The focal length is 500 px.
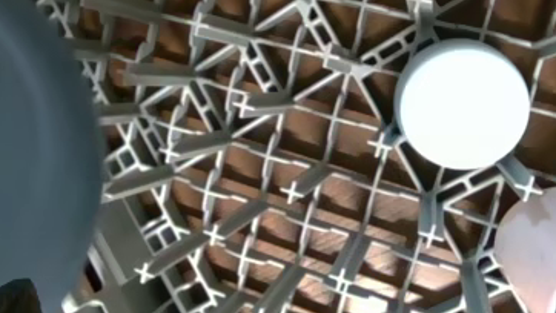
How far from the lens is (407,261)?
33.9cm

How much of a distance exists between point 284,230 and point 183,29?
16.5cm

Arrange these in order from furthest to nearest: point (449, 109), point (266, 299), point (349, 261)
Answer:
point (349, 261) → point (266, 299) → point (449, 109)

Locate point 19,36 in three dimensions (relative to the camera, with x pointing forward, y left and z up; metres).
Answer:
(0.178, 0.091, 0.043)

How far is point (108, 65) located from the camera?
39.0cm

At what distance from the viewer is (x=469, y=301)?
0.307 metres

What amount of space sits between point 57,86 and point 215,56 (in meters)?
0.174

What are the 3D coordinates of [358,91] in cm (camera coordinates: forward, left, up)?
(32.9, -5.4, 4.4)

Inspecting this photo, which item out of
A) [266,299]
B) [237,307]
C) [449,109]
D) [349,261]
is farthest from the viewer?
[237,307]

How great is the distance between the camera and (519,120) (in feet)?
0.704

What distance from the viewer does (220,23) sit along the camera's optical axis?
34.6 cm

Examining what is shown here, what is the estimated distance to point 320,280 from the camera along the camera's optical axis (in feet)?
1.139

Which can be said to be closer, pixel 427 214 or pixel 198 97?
pixel 427 214

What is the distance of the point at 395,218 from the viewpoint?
33.8 centimetres

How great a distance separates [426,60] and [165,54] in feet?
0.718

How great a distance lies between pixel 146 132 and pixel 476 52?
246mm

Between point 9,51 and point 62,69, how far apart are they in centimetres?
2.0

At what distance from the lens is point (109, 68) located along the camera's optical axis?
39.2 centimetres

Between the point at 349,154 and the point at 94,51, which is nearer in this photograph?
the point at 349,154

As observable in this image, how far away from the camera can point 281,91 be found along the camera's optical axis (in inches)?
13.35

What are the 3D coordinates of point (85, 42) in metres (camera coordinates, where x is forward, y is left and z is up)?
(0.364, 0.139, 0.083)

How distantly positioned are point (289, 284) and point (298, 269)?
0.076 feet

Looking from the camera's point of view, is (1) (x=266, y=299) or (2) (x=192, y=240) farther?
(2) (x=192, y=240)
